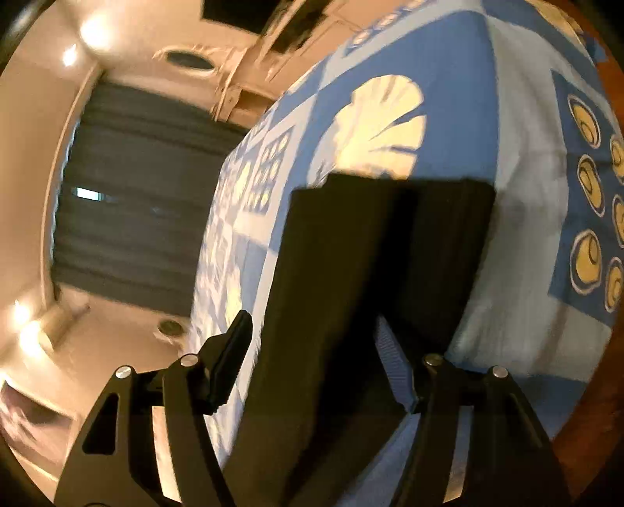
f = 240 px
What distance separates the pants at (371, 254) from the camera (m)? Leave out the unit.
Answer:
0.117
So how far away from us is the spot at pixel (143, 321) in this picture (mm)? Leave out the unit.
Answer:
2672
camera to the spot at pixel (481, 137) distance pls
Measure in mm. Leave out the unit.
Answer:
85
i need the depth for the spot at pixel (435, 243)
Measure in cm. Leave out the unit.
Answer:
10.2
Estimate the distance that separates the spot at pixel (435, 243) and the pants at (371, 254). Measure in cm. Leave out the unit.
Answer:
3.3
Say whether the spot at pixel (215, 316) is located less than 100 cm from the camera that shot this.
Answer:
Yes
